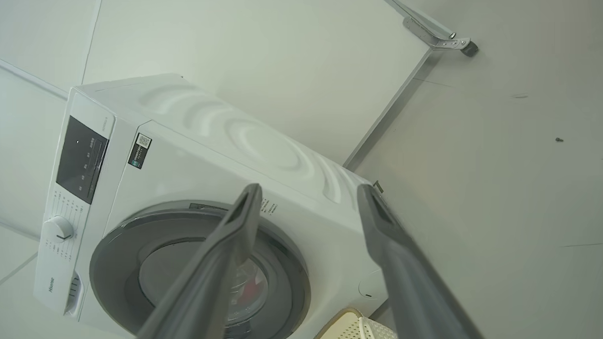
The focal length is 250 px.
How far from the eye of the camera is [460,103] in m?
0.790

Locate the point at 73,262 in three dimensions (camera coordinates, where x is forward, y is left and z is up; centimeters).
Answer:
(49.2, 49.1, -20.0)

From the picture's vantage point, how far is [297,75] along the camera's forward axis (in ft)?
3.128

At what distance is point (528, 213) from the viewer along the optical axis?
0.463 metres

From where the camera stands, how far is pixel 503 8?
32.30 inches

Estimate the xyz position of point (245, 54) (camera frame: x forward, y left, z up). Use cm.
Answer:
(90.4, 20.2, 41.4)

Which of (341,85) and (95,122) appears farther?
(341,85)

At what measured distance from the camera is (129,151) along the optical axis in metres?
0.412

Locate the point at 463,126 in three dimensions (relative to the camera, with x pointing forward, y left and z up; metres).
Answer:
(0.731, -0.481, 0.128)

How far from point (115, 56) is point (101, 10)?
14.0 cm

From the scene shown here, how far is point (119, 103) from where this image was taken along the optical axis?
0.418 m

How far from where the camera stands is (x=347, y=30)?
91.1 cm

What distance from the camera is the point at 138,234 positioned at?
17.44 inches

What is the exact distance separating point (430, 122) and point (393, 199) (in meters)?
0.307

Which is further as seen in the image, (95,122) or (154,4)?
(154,4)

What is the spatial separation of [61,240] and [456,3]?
1622 millimetres

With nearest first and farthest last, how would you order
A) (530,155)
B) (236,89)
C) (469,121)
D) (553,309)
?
1. (553,309)
2. (530,155)
3. (469,121)
4. (236,89)

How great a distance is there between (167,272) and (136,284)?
0.263 ft

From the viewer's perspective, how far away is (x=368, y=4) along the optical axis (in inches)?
34.91

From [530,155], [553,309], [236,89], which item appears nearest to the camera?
[553,309]

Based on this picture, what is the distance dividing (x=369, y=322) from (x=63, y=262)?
2.244ft

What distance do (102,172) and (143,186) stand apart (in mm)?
71

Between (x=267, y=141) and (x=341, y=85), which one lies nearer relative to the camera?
(x=267, y=141)
